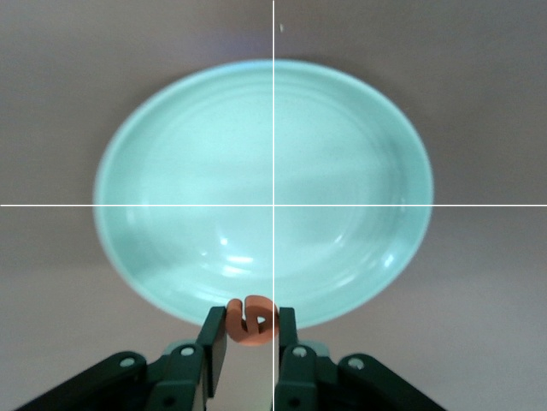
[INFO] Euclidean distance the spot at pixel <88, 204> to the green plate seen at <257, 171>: 11 cm.
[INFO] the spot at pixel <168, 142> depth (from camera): 18 cm.
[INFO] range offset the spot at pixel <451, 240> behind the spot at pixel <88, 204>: 4 cm.
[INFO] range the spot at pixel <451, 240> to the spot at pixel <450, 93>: 11 cm.
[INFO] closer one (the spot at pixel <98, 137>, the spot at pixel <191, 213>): The spot at pixel <98, 137>.
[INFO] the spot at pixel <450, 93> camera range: 18 cm.
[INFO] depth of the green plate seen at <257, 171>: 20 cm.
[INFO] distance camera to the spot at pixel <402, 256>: 22 cm.
